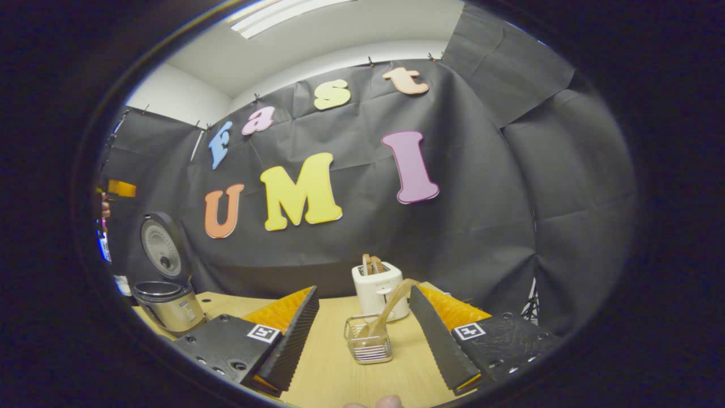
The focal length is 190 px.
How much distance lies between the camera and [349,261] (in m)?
0.701

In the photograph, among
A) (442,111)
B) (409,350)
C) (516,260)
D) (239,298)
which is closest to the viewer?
(409,350)

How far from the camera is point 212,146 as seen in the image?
2.894 feet

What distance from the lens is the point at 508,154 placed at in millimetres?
548

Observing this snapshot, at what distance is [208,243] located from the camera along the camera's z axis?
2.612 ft

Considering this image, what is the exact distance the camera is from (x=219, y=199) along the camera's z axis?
81.7 centimetres

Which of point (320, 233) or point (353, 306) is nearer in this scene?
point (353, 306)

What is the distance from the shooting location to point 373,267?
55.2 centimetres

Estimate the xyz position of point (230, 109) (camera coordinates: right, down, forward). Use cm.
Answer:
(-133.4, -130.1, 121.7)

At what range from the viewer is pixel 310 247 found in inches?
28.34

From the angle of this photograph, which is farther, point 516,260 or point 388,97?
point 388,97

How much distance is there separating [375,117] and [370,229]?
563mm

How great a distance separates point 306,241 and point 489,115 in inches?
40.73

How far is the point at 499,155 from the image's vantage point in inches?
22.15

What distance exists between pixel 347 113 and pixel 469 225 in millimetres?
778

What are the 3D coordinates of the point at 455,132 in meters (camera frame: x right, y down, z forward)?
(0.398, -0.423, 0.628)

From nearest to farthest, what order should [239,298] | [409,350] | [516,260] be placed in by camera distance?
[409,350] < [516,260] < [239,298]

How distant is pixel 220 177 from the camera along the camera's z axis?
2.738ft

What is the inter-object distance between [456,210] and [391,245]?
292 mm

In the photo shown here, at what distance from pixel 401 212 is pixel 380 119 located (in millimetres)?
477

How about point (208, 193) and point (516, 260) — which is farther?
point (208, 193)

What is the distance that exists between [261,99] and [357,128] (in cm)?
82.2

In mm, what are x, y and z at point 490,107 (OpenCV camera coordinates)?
(611, -607, 553)
